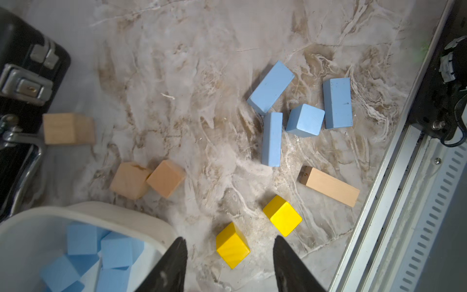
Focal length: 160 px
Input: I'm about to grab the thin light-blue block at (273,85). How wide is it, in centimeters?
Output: 2.9
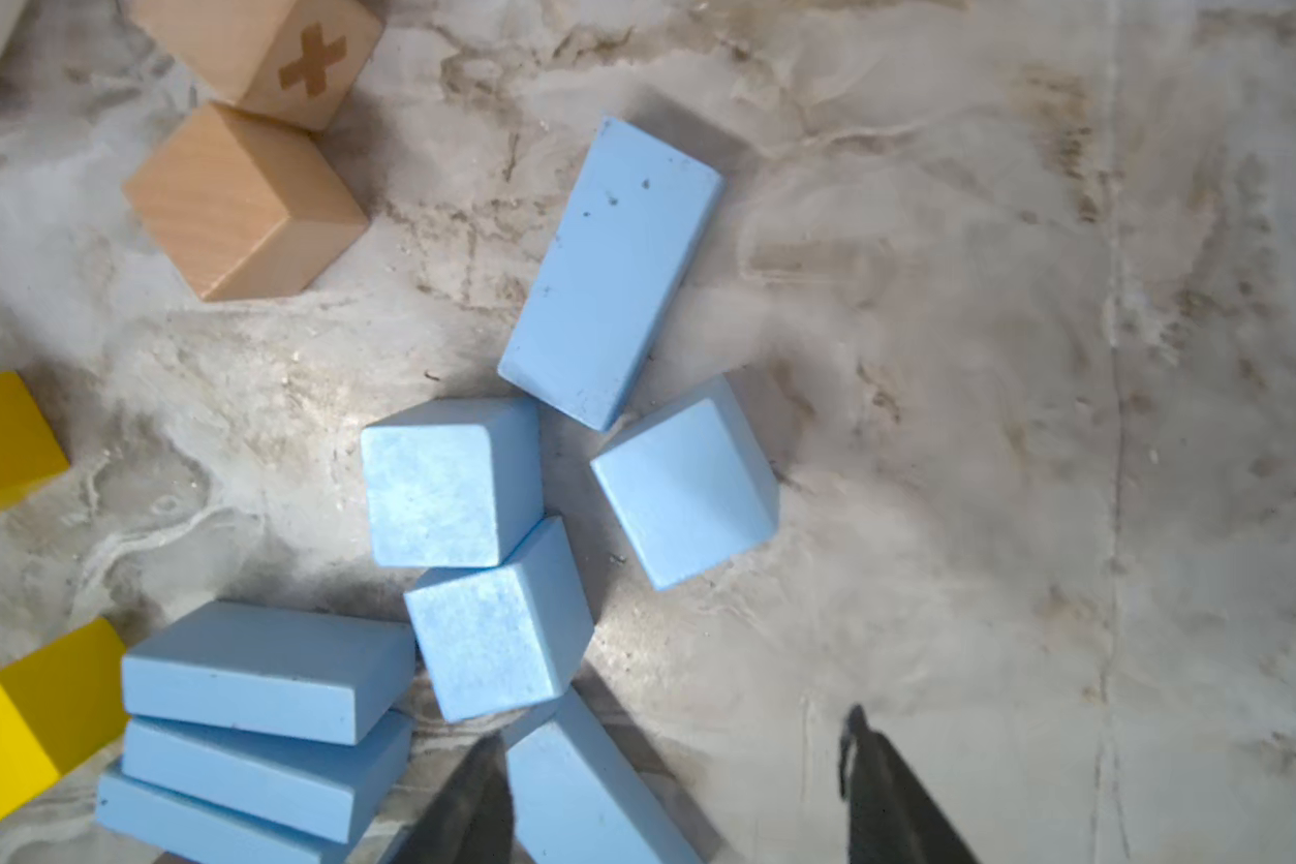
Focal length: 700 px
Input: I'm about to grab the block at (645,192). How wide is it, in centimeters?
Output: 2.9
